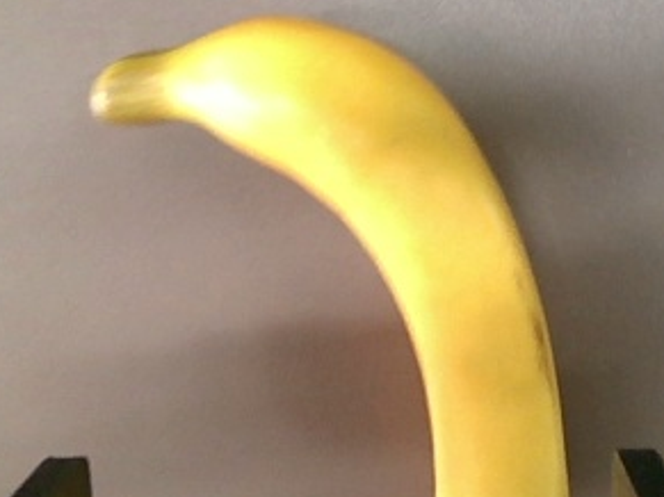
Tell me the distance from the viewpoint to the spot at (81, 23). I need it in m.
~0.246 m
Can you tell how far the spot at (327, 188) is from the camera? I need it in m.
~0.215 m
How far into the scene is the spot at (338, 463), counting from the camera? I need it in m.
~0.267 m
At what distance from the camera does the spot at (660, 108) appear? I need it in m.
~0.223 m
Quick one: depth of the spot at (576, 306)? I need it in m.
~0.241 m
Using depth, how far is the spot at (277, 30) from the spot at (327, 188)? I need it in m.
~0.043 m
